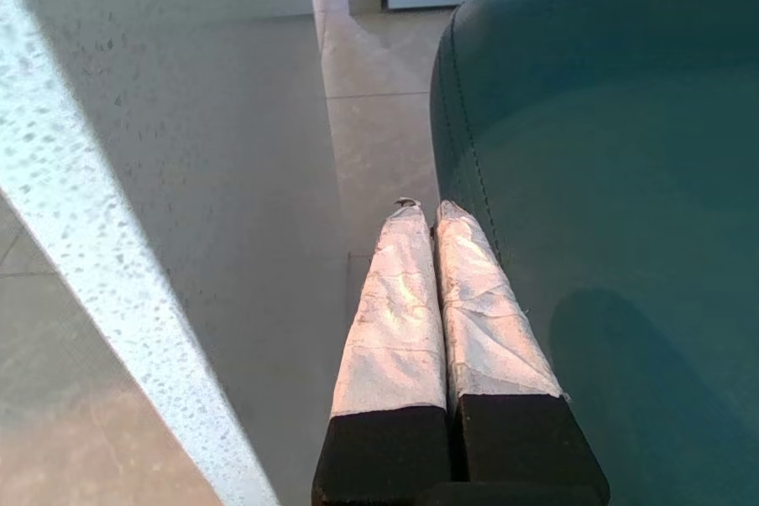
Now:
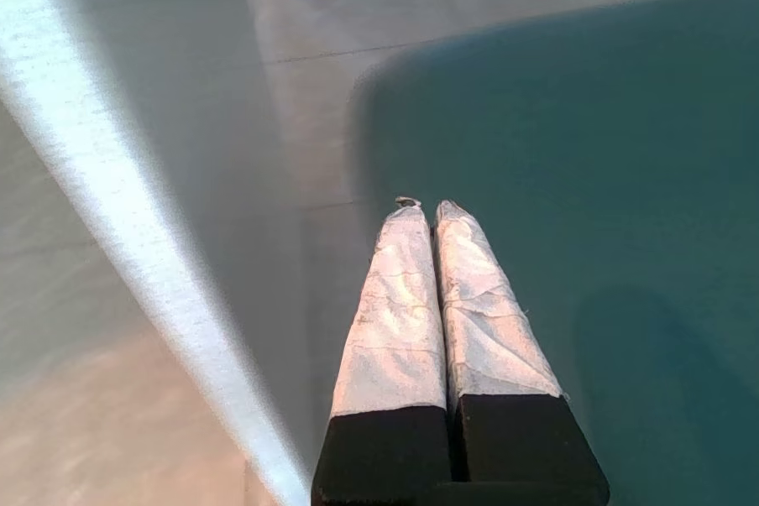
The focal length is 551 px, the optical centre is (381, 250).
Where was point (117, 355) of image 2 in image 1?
[142, 393]
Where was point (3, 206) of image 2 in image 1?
hidden
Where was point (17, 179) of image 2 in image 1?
hidden
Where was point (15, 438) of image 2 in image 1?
[28, 472]
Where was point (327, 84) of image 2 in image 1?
[387, 124]
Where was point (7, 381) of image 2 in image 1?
[30, 408]
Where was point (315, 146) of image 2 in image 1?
[367, 188]
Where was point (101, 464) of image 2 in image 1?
out of view
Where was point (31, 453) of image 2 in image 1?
[41, 491]
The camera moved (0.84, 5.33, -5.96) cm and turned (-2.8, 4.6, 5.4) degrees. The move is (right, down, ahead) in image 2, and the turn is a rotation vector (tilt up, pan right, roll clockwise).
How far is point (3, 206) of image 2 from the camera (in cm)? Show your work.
Same point in image 1: hidden, so can't triangulate
Estimated depth: about 122.3 cm
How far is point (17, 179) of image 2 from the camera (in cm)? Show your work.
Same point in image 1: hidden, so can't triangulate
Estimated depth: about 128.2 cm
